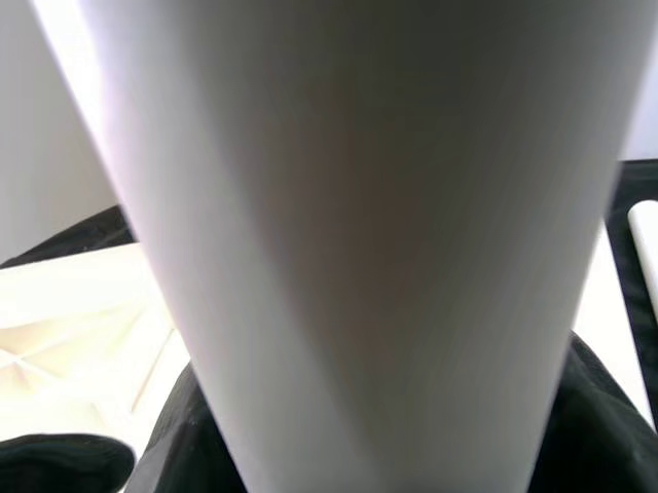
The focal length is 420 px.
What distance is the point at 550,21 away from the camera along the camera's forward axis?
0.040 metres

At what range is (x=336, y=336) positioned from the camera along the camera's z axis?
0.172 feet

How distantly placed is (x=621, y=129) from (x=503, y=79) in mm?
21

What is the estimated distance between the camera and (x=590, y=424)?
61 mm

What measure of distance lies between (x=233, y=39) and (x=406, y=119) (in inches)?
0.73

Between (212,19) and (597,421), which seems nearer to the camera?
(212,19)

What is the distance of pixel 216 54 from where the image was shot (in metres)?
0.041

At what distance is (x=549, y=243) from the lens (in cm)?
5.1

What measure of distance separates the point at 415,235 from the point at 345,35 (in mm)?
22

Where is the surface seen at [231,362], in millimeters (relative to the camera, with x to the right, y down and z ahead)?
(-14, 17, 59)

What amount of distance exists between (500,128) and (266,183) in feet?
0.083

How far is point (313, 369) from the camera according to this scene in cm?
5.5

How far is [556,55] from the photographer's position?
42 mm

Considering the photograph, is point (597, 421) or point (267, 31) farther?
point (597, 421)

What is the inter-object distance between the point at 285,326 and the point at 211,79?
0.030 metres

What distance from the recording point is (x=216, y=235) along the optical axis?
5.0 cm

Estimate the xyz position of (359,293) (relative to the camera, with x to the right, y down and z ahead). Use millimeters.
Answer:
(3, 6, 50)

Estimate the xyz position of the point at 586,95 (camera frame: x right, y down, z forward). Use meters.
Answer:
(0.028, -0.016, 0.045)

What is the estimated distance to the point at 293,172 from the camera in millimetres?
44

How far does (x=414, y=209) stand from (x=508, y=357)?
27 millimetres
